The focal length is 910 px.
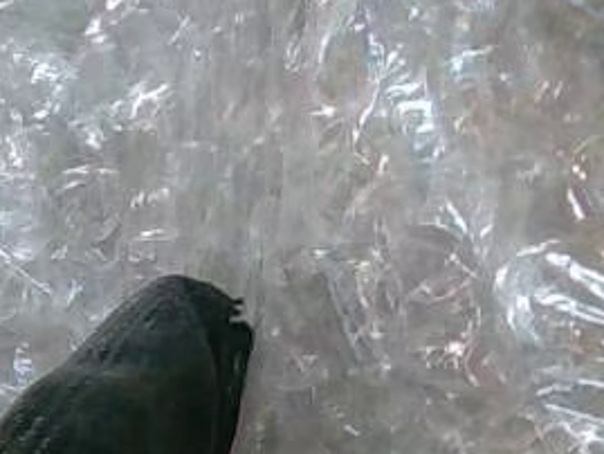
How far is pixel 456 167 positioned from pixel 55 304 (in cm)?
4.7

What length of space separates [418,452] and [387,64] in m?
0.040

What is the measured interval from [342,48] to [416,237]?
0.023 meters

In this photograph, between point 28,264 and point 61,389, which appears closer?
point 61,389

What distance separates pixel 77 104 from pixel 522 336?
2.39 inches

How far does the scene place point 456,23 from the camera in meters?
0.092

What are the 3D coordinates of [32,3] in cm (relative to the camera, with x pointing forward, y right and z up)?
(12.0, -3.2, 2.7)

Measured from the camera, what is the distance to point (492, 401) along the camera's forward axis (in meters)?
0.082

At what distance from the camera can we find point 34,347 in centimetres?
10.2

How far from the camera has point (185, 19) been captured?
4.40 inches

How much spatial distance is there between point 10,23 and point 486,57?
0.201 ft

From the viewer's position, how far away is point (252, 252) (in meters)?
0.097

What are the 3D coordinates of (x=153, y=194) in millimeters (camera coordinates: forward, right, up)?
(106, -16, 3)

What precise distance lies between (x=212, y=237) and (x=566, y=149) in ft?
0.128

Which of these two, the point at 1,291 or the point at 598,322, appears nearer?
the point at 598,322

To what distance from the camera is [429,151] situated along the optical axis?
90 millimetres

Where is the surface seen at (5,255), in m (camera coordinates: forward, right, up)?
(0.108, -0.032, -0.003)

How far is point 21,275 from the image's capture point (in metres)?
0.106

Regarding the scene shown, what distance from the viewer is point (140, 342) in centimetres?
8.4

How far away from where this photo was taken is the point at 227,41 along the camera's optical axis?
0.108 m
